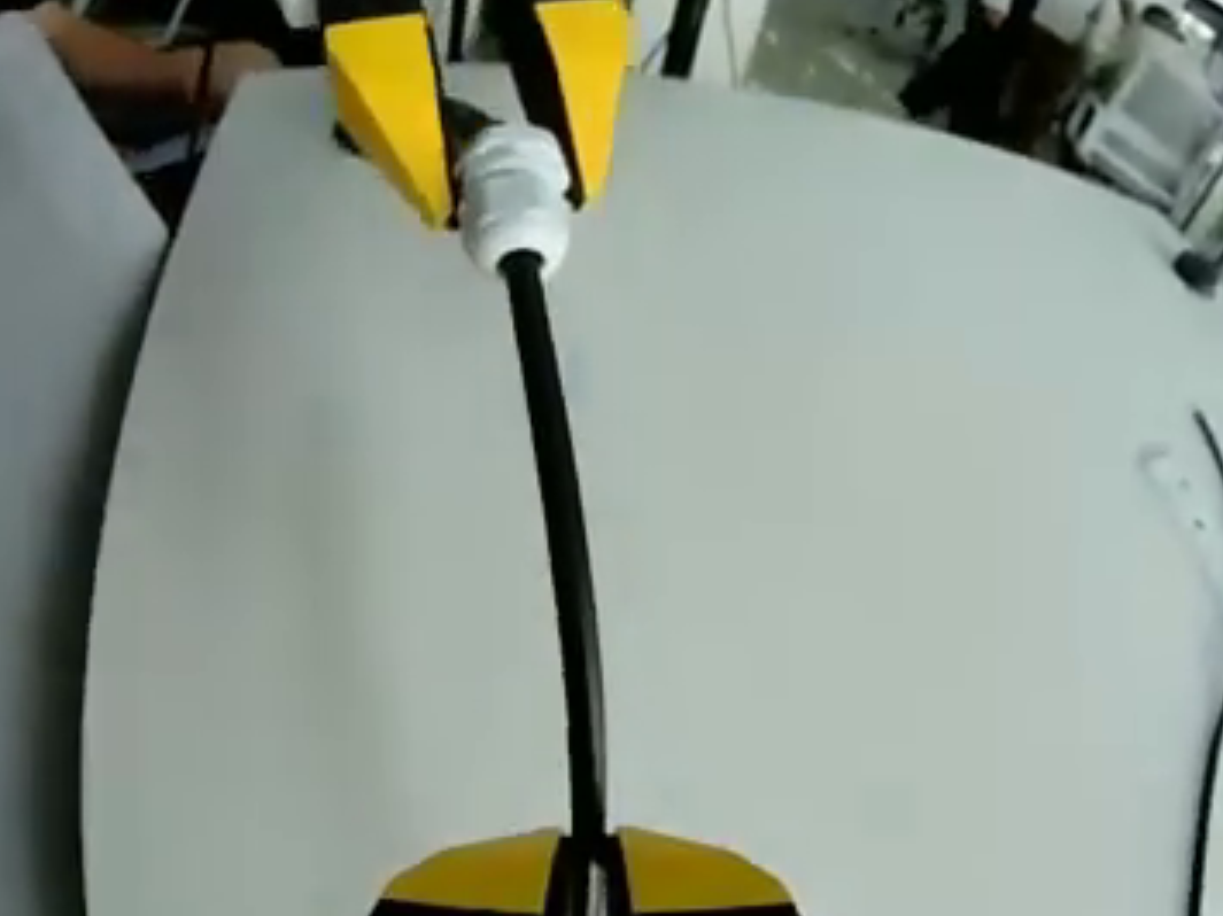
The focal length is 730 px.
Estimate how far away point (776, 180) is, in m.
0.483
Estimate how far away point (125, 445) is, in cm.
26.3
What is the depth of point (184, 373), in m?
0.291
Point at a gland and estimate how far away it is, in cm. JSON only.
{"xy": [504, 201], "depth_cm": 11.7}
